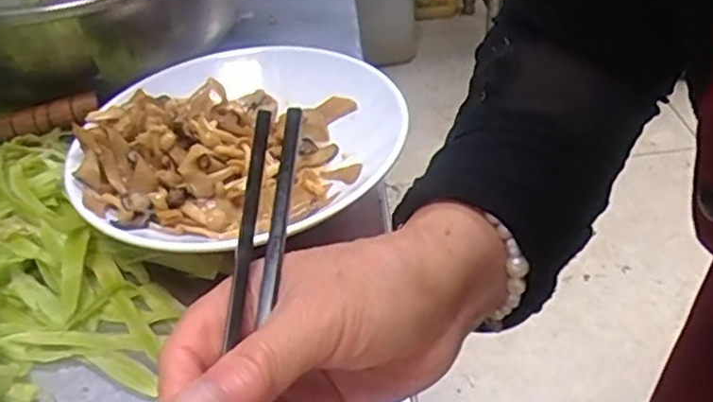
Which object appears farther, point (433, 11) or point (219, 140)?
point (433, 11)

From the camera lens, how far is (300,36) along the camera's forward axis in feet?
2.150

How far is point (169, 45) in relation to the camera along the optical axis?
0.599 meters

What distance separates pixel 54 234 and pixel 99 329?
7.2 centimetres

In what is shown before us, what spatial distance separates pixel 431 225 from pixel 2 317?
0.901ft

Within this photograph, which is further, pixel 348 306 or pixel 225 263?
pixel 225 263

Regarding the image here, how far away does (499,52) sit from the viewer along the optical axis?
346 mm

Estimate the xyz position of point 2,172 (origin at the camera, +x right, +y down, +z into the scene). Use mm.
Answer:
(-243, -19, 471)

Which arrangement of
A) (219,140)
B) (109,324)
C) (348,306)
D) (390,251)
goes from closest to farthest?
1. (348,306)
2. (390,251)
3. (109,324)
4. (219,140)

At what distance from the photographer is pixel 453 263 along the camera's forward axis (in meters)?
0.258

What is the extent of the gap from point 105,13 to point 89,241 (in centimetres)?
17.6

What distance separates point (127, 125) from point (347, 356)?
10.86 inches

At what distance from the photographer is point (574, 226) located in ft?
1.023

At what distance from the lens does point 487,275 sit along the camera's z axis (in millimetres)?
271

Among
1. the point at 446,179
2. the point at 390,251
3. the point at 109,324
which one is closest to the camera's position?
the point at 390,251

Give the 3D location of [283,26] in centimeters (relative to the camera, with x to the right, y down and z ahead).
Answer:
(-7.1, -17.0, 67.4)

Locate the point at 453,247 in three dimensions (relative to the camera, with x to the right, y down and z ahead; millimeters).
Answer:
(37, 18, 262)

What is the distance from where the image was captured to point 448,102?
1848 millimetres

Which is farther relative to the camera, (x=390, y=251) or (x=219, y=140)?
(x=219, y=140)

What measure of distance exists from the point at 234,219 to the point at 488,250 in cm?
18.4

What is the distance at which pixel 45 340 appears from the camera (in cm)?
38.0

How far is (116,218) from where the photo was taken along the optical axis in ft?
1.297

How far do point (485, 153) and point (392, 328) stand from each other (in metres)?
0.106
